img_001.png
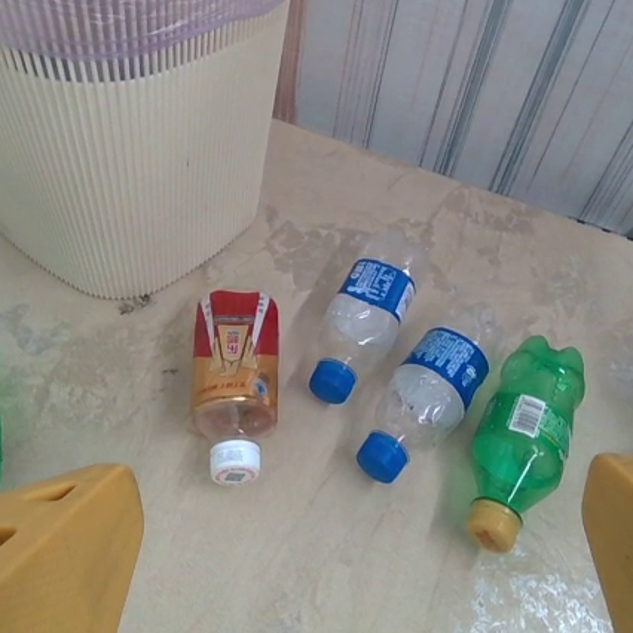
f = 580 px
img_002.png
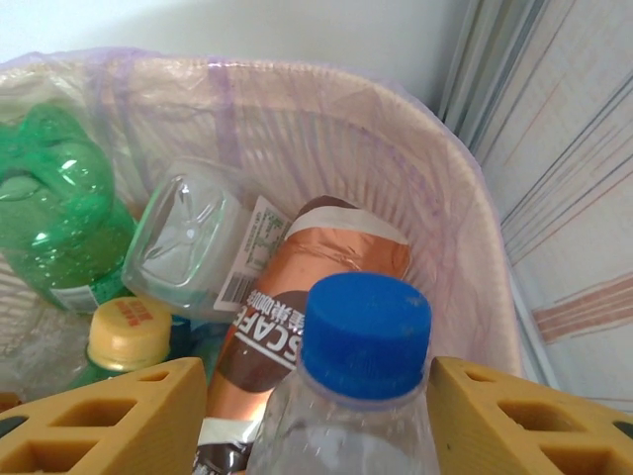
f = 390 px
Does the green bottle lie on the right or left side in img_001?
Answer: right
